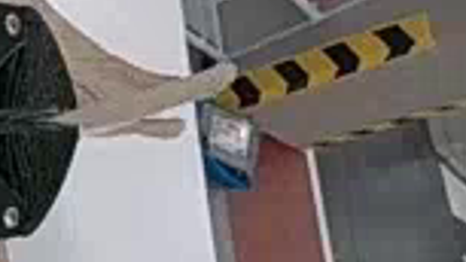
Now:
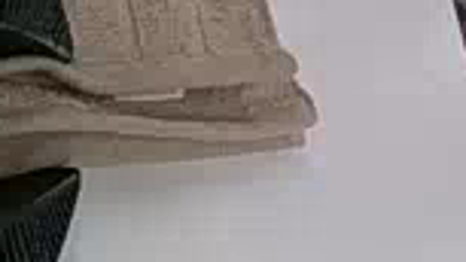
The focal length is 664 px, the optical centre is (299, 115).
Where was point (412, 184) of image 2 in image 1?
out of view
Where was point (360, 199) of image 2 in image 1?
out of view
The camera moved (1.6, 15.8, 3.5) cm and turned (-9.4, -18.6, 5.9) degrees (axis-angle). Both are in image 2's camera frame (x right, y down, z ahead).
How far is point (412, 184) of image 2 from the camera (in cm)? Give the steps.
Match in image 1: out of view, so can't triangulate
Depth by eye ≈ 34.5 cm
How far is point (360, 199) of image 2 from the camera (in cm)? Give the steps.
Match in image 1: out of view, so can't triangulate
Depth by eye ≈ 31.3 cm
